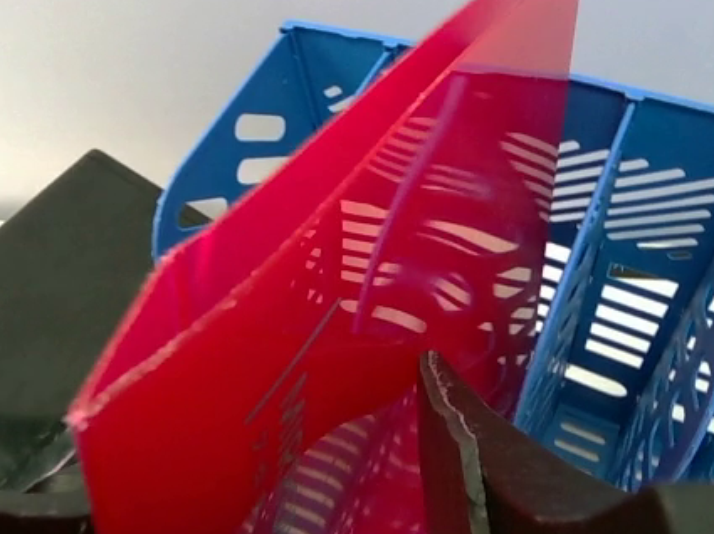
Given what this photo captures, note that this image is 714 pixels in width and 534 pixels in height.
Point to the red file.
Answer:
(326, 267)

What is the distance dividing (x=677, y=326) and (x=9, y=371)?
36.2 centimetres

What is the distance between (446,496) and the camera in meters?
0.09

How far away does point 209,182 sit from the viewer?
0.28m

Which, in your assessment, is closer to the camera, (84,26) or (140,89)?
(84,26)

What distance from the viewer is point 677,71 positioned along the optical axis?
1.431ft

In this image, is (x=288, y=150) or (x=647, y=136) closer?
(x=647, y=136)

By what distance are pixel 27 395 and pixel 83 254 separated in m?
0.09

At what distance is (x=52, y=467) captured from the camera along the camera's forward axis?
32.8cm

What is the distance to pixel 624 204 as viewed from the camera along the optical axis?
0.981 ft

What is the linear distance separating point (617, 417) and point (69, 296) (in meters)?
0.36

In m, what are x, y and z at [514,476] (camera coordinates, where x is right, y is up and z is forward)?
(0.019, -0.025, 0.078)

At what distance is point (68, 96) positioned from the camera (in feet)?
1.80

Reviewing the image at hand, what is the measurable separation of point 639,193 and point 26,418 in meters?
0.33

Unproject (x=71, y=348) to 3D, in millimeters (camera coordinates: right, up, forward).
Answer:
(-158, -45, 367)

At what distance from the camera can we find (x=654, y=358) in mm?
373

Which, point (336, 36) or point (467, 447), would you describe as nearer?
point (467, 447)

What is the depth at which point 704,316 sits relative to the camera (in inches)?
10.21
